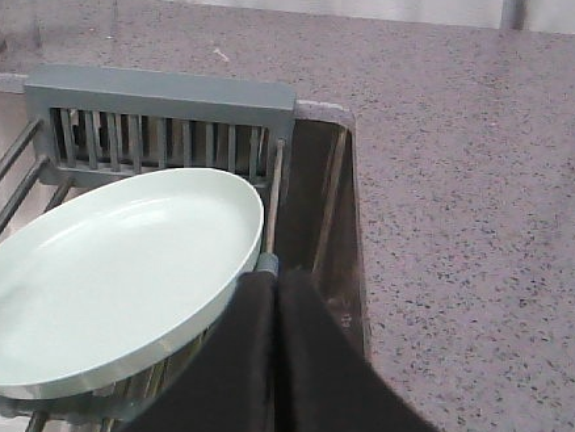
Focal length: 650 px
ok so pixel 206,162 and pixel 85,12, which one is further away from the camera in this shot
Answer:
pixel 85,12
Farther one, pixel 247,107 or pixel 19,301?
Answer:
pixel 247,107
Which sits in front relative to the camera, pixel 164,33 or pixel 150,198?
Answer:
pixel 150,198
